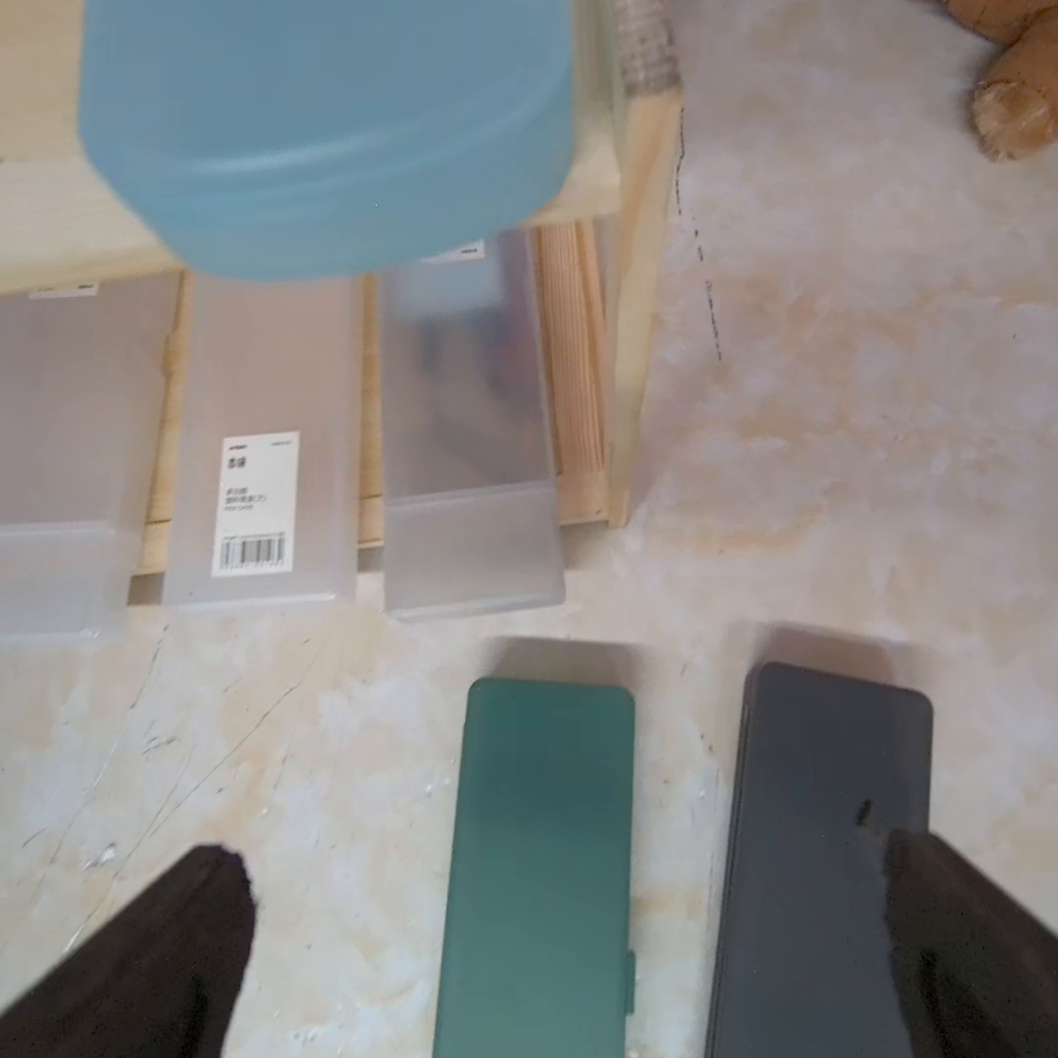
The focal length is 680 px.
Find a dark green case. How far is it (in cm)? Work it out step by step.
Pixel: (532, 1004)
Endpoints: (448, 900), (627, 915)
Size in pixels = √((627 - 448)² + (915 - 900)²) = 180 px
Real size ≈ 6.8 cm
Distance from the camera = focal length · real size / size in pixels = 680 · 6.8 / 180 = 25.7 cm
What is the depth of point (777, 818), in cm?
26.2
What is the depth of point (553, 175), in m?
0.12
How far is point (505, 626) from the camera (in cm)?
31.9
